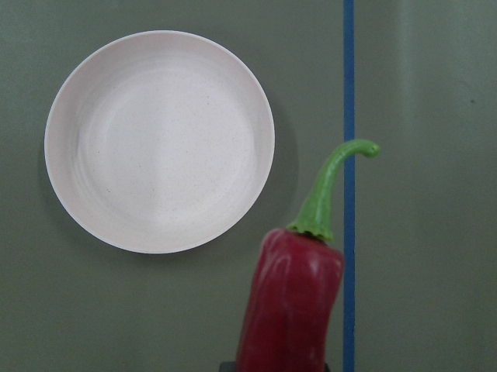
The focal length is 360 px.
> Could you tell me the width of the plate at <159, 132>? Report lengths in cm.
19.8 centimeters
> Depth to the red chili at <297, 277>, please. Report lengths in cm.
11.9 centimeters
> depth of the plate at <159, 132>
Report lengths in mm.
339 millimeters
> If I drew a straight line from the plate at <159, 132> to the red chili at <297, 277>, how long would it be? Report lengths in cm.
25.5 centimeters
